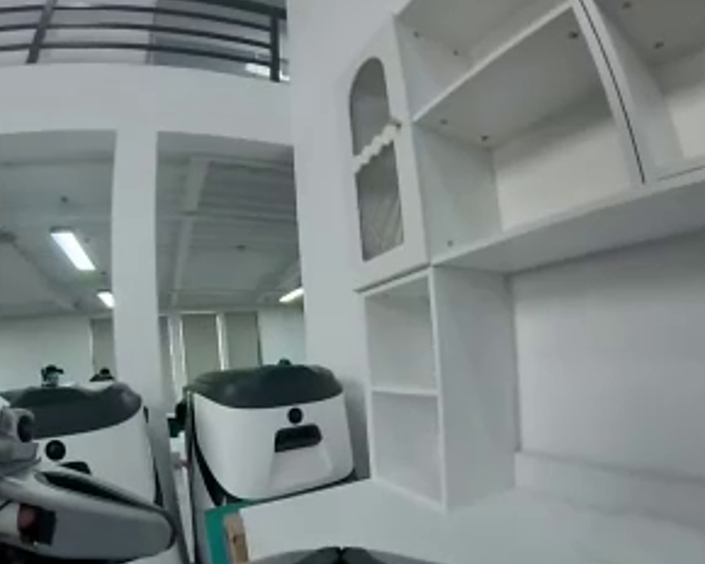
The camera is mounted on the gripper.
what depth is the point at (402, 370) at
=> ~980 millimeters
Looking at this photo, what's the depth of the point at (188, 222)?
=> ~3444 millimeters
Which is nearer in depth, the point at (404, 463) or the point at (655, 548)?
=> the point at (655, 548)
